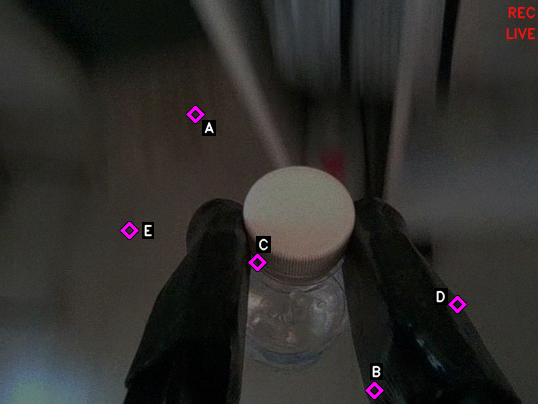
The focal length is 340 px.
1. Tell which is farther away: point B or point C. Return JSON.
{"answer": "point C"}
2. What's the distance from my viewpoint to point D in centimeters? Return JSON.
{"answer_cm": 6.2}
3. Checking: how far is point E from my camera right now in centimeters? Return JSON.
{"answer_cm": 90.2}
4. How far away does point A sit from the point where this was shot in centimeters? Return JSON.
{"answer_cm": 99.0}
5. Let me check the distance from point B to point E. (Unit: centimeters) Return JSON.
{"answer_cm": 92.4}
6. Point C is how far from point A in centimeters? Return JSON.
{"answer_cm": 96.0}
